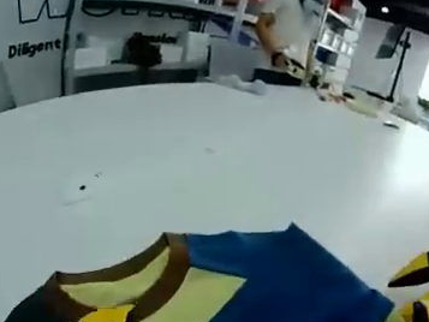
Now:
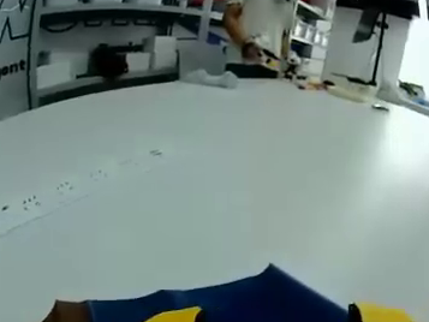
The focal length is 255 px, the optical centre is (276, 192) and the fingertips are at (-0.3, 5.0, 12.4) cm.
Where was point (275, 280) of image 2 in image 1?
[299, 240]
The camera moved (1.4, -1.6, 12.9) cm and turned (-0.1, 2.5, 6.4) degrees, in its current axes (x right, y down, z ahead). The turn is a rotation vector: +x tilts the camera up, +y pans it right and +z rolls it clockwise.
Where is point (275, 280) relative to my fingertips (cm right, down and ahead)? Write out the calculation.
In image 1: (299, 240)
Lens distortion: too large to triangulate
Depth ≈ 14.3 cm
Right of the camera ≈ 0.0 cm
Down from the camera ≈ 5.1 cm
From the fingertips = (right, down, depth) - fingertips = (0.0, 5.1, 14.3) - (-0.3, 5.0, 12.4) = (0.3, 0.1, 1.9) cm
Between the fingers? no
